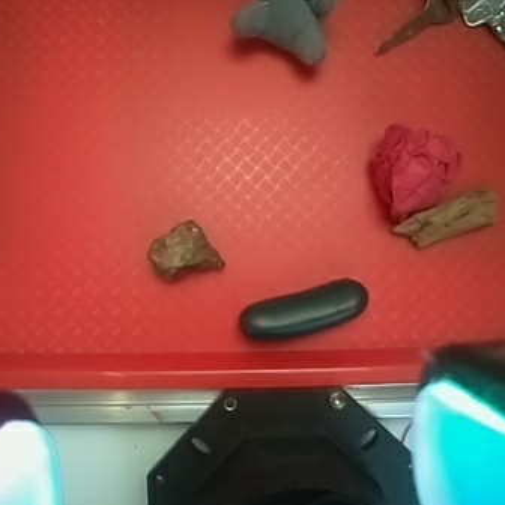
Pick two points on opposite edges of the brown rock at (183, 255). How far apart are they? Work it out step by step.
Actual size ≈ 3.5 cm
Opposite edges: (156, 272), (209, 241)
Size in the image = √((209 − 156)² + (272 − 241)²) = 61 px
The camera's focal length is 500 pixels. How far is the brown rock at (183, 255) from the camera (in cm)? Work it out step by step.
Depth = focal length × actual size / size in the image = 500 × 3.5 / 61 = 28.7 cm
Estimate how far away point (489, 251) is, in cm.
30.0
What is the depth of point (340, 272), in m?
0.296
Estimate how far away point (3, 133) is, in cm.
29.7
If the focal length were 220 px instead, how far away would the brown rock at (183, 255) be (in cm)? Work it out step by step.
Depth = focal length × actual size / size in the image = 220 × 3.5 / 61 = 12.6 cm
